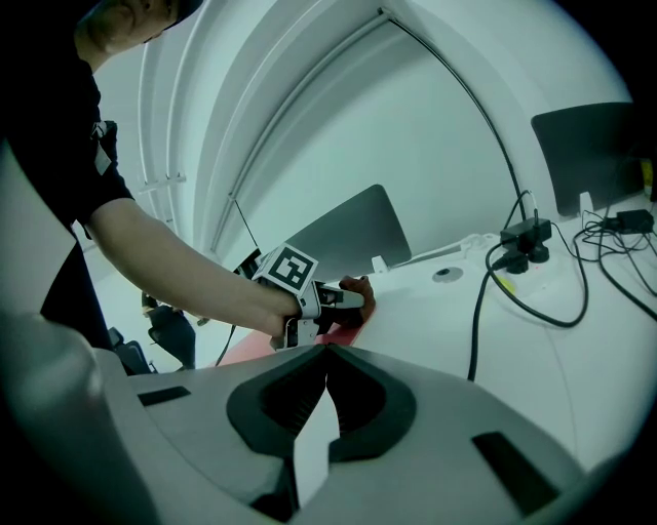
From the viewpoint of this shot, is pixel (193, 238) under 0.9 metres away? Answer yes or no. no
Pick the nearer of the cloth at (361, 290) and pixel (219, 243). cloth at (361, 290)
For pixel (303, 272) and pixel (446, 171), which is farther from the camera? pixel (446, 171)
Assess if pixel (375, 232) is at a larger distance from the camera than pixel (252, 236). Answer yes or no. no
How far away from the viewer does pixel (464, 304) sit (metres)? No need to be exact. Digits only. 0.19
